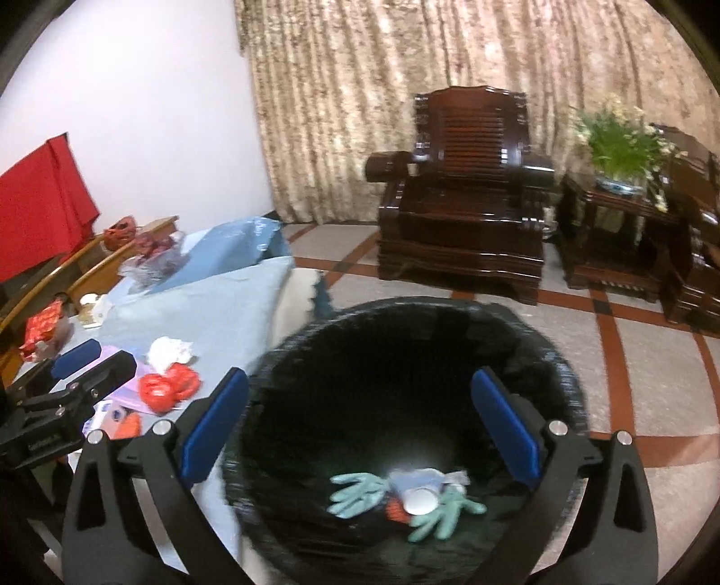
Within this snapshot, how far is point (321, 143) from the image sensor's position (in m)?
1.988

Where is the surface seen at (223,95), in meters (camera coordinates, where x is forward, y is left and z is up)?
(1.698, 1.183, 1.720)

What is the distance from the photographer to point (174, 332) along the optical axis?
0.419 metres

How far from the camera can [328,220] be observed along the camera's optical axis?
235.9cm

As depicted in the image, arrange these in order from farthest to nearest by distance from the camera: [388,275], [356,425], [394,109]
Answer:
[394,109] > [388,275] > [356,425]

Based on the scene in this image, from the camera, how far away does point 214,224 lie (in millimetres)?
1988

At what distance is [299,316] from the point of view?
0.467 metres

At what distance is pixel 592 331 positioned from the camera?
0.806 meters

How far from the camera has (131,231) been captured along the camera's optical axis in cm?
112.7

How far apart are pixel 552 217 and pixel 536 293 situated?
2.518 feet

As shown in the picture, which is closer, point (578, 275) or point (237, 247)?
point (237, 247)

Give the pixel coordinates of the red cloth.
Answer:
(41, 212)

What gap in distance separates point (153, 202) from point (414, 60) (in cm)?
202.4

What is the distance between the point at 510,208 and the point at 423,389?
1.077 meters

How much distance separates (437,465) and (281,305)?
35.8 cm

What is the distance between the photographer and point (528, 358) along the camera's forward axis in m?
0.239

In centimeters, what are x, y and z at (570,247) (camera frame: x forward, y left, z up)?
(108.6, -106.2, 23.9)

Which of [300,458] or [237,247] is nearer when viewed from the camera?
[300,458]
